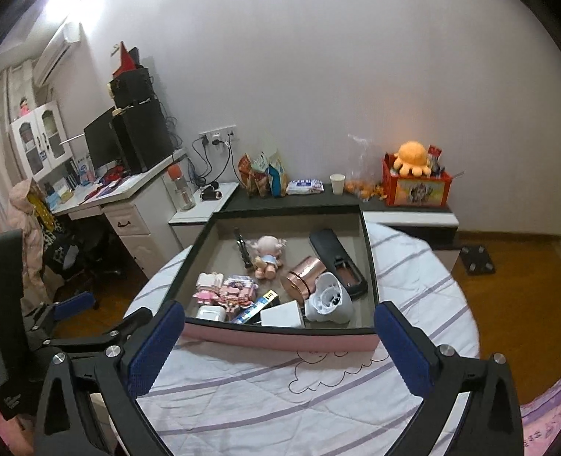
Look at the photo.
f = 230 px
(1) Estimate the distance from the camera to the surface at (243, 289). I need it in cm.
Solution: Roughly 30.9 centimetres.
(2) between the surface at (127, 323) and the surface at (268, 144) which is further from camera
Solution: The surface at (268, 144).
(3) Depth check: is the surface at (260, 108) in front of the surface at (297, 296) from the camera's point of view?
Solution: No.
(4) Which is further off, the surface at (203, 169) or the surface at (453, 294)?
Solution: The surface at (203, 169).
